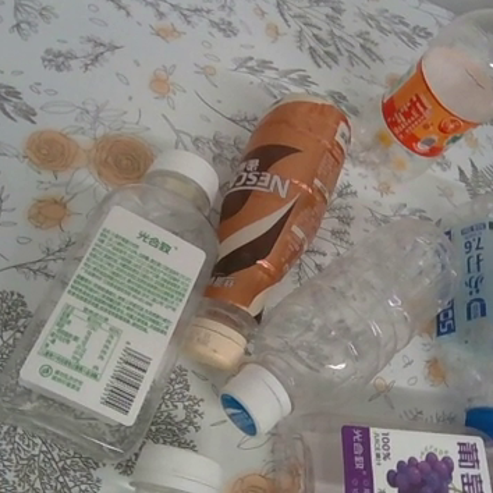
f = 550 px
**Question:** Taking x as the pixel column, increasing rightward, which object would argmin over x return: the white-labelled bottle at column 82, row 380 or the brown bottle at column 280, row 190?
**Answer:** The white-labelled bottle.

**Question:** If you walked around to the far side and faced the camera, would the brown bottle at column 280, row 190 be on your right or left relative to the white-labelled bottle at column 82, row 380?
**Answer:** Left.

